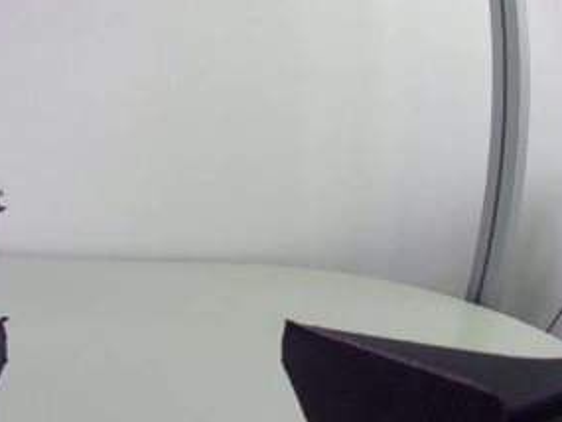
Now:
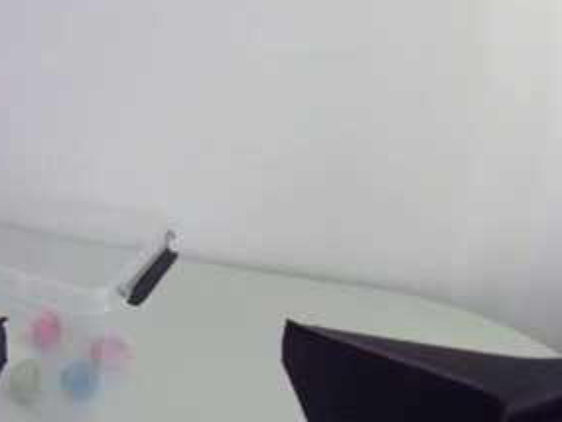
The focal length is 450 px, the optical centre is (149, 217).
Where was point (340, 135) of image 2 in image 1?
[169, 119]
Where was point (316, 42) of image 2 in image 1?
[140, 41]
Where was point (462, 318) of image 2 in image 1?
[319, 272]
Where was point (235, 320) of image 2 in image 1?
[85, 289]
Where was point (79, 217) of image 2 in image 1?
out of view
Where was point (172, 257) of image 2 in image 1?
out of view
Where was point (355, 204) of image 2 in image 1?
[194, 181]
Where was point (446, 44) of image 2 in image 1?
[262, 26]
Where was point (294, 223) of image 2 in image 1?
[139, 207]
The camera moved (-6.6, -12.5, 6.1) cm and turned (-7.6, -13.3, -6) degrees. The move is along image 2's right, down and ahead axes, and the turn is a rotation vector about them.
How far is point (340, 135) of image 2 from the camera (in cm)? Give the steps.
Match in image 1: (169, 119)
Lens distortion: too large to triangulate
Depth by eye ~ 64.2 cm
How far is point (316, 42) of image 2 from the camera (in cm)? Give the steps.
Match in image 1: (140, 41)
Lens distortion: too large to triangulate
Depth by eye ~ 60.4 cm
